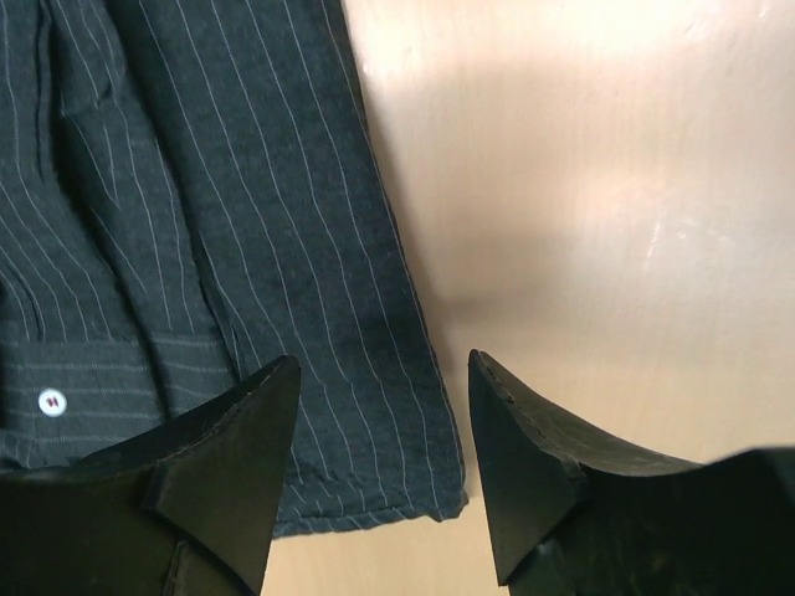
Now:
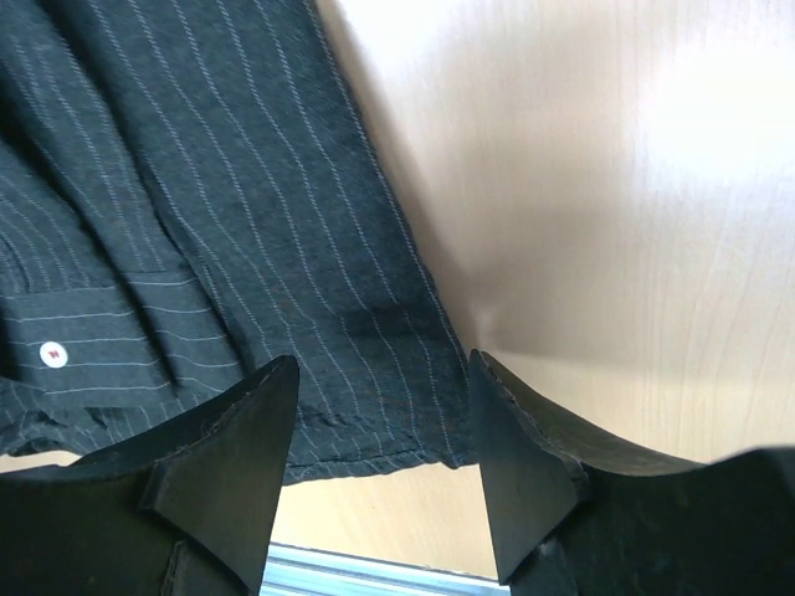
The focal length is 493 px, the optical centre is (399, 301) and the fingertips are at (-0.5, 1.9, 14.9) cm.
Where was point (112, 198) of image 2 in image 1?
[157, 265]
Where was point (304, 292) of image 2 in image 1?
[324, 360]
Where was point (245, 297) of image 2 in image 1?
[263, 360]
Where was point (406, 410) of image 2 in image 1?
[399, 468]
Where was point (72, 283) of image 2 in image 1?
[92, 336]
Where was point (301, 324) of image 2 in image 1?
[313, 388]
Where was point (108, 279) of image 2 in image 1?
[132, 335]
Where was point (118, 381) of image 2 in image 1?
[116, 432]
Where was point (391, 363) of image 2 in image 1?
[390, 426]
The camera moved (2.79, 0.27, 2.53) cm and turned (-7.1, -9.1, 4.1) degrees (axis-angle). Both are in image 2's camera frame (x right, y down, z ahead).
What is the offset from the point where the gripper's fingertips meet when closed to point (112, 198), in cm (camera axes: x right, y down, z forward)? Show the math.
In image 1: (157, 265)
Lens distortion: small
Corrected for the turn = (157, 265) rotated by (7.1, 9.1, -4.1) degrees = (241, 221)
Shift in x = 241 - 112 = 129 px
Pixels from centre = 241 - 399 = -158 px
Depth = (focal length * move right - pixels from centre * move ahead) / shift = (493 * 2.79 - (-158) * 2.53) / 129 = (1375.47 - (-399.74)) / 129 = 1775.21 / 129 = 13.8 cm
Right of the camera ~ -8.2 cm
Down from the camera ~ -2.9 cm
Offset = (right, down, depth) - fingertips = (-8.2, -2.9, 13.8) - (-0.5, 1.9, 14.9) = (-7.7, -4.8, -1.1) cm
Between the fingers? no
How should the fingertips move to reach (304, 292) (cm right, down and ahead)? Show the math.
In image 1: (324, 360)
Lens distortion: small
Corrected for the turn = (324, 360) rotated by (7.1, 9.1, -4.1) degrees = (405, 301)
Shift in x = 405 - 304 = 101 px
Pixels from centre = 405 - 399 = 6 px
Depth = (focal length * move right - pixels from centre * move ahead) / shift = (493 * 2.79 - 6 * 2.53) / 101 = (1375.47 - 15.18) / 101 = 1360.29 / 101 = 13.5 cm
Right of the camera = (x - centre x) * depth / focal length = (304 - 399) * 13.5 / 493 = -2.6 cm
Down from the camera = (y - centre y) * depth / focal length = (292 - 301) * 13.5 / 493 = -0.2 cm
Offset = (right, down, depth) - fingertips = (-2.6, -0.2, 13.5) - (-0.5, 1.9, 14.9) = (-2.1, -2.1, -1.4) cm
Between the fingers? no
